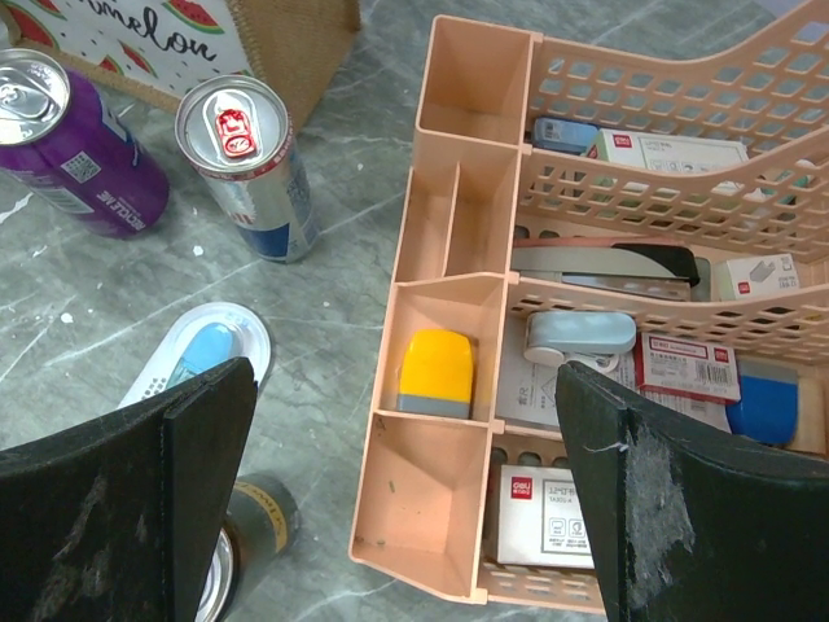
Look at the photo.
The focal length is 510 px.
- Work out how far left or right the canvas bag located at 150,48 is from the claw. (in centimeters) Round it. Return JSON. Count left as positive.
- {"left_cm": 17}
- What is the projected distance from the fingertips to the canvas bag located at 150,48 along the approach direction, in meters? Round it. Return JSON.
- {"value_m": 0.25}
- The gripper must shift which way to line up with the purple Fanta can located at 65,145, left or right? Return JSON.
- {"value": "left"}
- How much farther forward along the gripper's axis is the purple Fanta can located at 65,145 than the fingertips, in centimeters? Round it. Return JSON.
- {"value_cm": 14}
